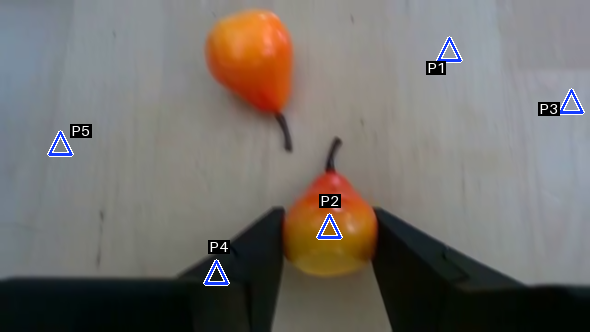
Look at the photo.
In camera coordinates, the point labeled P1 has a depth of 5 inches.
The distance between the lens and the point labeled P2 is 3 inches.
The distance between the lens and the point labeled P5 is 5 inches.
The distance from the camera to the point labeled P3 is 5 inches.
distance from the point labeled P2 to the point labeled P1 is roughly 4 inches
